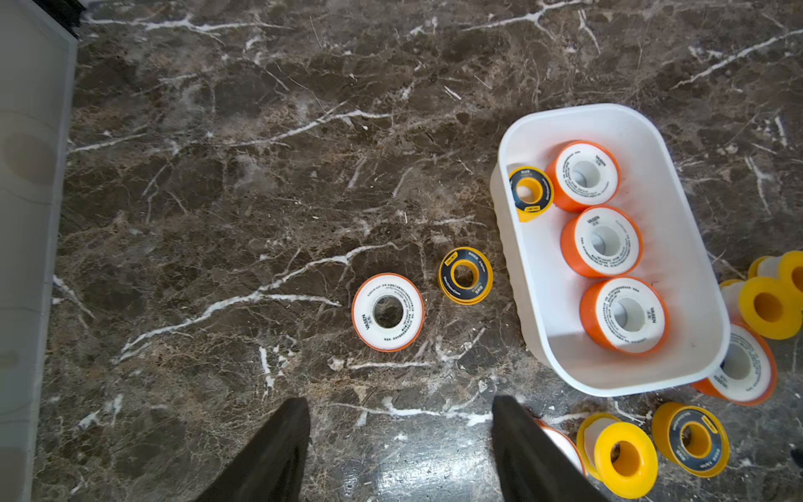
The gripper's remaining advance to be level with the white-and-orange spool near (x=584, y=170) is 10.0 in.
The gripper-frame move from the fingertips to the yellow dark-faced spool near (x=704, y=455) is 11.2 in to the right, 7.4 in down and 3.5 in forward.
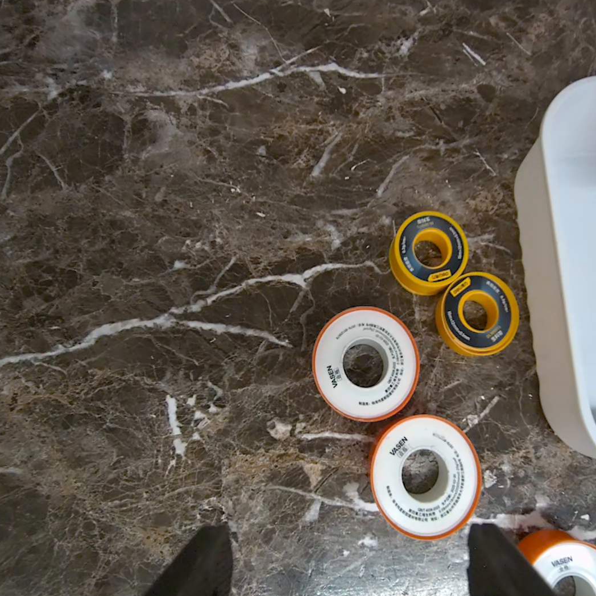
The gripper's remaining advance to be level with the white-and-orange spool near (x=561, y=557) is 3.6 in.
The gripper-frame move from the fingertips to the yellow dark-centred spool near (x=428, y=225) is 2.4 in to the right, 0.9 in up and 8.6 in forward.
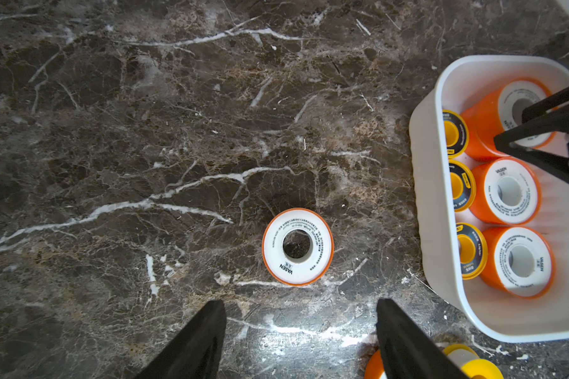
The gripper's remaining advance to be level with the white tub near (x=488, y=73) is 7.3 in.
